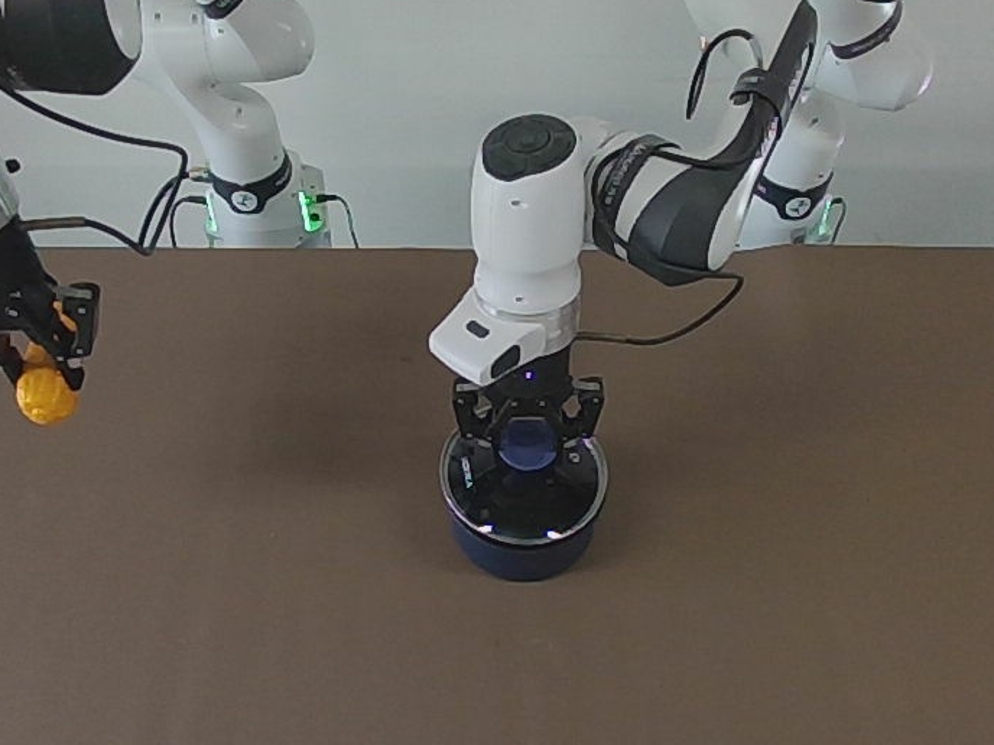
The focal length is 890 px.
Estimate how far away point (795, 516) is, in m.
0.998
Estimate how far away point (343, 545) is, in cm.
97.1
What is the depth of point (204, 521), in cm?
98.6
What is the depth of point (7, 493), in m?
1.002
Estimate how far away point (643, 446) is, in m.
1.051
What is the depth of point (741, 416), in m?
1.079
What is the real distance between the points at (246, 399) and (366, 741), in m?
0.447
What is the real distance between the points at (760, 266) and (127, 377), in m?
0.849
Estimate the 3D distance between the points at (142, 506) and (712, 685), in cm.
64.4
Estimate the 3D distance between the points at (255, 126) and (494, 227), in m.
0.705
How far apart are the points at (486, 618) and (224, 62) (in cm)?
76.3
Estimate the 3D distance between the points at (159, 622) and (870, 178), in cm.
172.1
